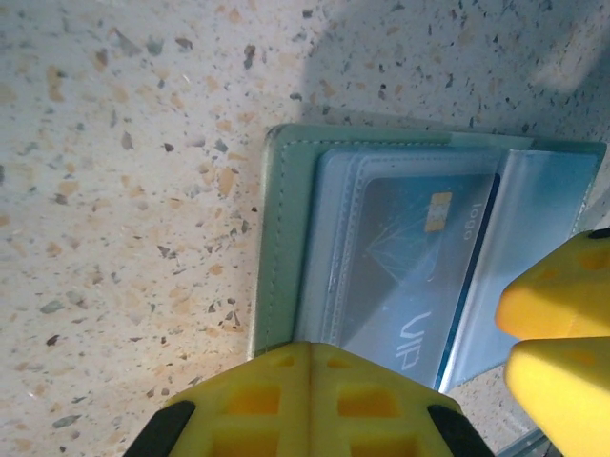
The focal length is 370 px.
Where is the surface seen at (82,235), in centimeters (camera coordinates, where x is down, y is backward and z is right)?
(0.1, -6.6, -4.0)

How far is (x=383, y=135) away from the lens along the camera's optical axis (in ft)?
0.300

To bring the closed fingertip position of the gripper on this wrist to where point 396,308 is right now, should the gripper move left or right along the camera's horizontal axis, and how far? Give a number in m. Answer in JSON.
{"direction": "right", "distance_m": 0.025}

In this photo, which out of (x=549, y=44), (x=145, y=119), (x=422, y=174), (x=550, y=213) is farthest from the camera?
(x=550, y=213)

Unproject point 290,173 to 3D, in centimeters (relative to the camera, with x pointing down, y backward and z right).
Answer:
(-1.1, -7.9, -0.3)

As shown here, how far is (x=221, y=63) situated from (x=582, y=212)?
187 millimetres

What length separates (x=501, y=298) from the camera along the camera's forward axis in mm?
111

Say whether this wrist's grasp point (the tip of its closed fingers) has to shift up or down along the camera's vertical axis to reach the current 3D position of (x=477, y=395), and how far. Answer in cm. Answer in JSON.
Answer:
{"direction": "down", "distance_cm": 5.0}

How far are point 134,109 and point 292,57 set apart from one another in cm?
3.2

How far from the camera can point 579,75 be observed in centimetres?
13.4

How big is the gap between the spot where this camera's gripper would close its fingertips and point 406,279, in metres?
0.035

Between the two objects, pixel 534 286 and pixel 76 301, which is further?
pixel 534 286

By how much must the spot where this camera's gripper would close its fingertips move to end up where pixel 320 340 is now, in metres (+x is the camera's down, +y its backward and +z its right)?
(-0.006, -0.001, 0.003)

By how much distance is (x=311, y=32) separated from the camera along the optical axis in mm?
75

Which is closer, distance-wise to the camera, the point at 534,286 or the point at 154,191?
the point at 154,191

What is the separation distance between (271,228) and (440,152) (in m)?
0.048

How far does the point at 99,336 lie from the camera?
0.073m

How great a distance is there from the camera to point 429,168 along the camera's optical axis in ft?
0.308

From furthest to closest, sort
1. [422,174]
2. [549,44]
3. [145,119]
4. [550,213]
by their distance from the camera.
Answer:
1. [550,213]
2. [549,44]
3. [422,174]
4. [145,119]

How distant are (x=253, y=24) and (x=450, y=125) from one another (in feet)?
0.212

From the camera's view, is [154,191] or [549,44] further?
[549,44]

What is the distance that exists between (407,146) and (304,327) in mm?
52

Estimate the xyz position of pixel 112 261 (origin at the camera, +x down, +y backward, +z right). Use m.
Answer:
(0.006, -0.070, -0.036)

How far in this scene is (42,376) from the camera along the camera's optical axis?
70 mm

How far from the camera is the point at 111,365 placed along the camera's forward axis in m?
0.077

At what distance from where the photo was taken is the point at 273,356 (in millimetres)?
82
